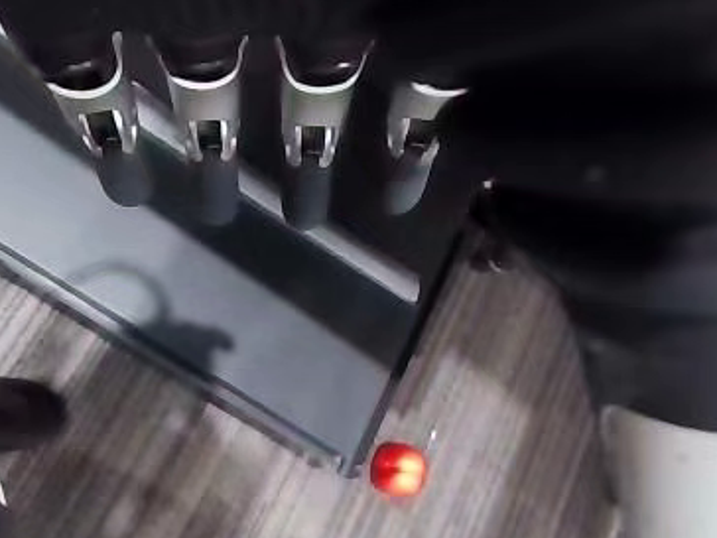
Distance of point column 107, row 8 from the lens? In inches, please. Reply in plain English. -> Relative to the camera, point column 107, row 8 sits at a depth of 3.2 inches.
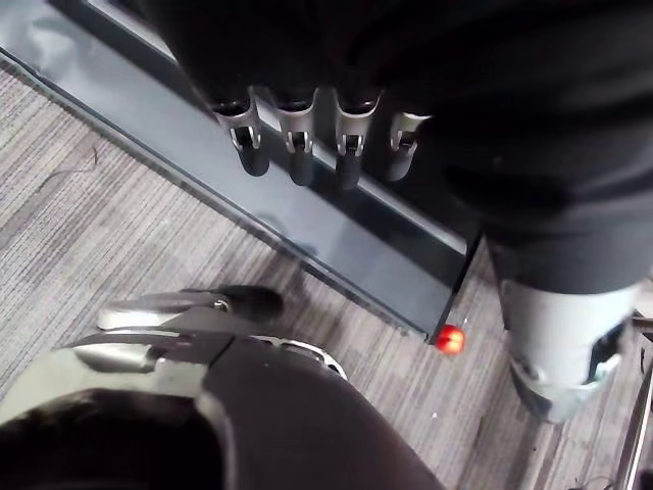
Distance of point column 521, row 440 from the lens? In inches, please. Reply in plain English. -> Relative to the camera, point column 521, row 440 sits at a depth of 27.9 inches.
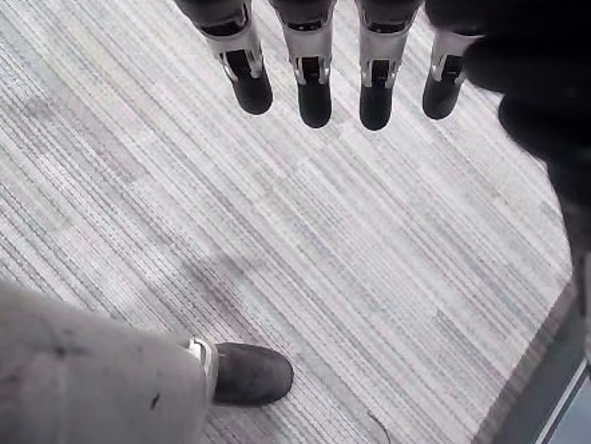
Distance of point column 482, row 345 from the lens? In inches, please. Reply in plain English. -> Relative to the camera, point column 482, row 345 sits at a depth of 23.0 inches.
